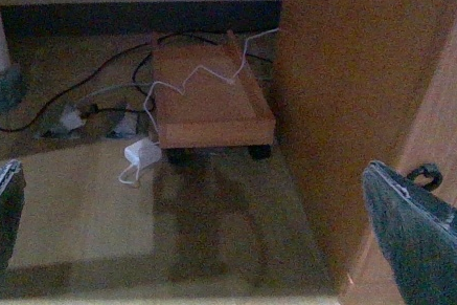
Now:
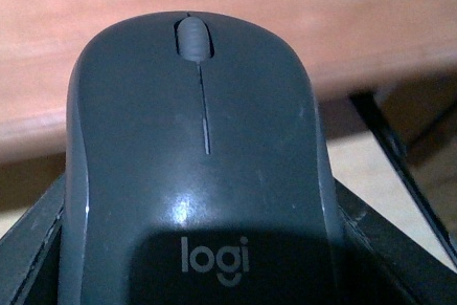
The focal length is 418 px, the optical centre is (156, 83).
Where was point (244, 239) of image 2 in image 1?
moved
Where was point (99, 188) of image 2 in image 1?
moved
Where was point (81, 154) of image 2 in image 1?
moved
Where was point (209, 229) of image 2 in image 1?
out of view
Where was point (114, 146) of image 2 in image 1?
out of view
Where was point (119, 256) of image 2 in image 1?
out of view
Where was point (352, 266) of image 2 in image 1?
on the gripper
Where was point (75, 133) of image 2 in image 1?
moved
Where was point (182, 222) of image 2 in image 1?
out of view
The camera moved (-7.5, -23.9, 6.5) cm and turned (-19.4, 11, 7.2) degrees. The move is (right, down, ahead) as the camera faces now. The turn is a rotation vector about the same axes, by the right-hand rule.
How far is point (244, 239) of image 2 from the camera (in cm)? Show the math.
Same point in image 1: it moved, so can't triangulate
Depth ≈ 7.0 cm
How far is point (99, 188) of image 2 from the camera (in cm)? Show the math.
Same point in image 1: it moved, so can't triangulate
Depth ≈ 7.5 cm
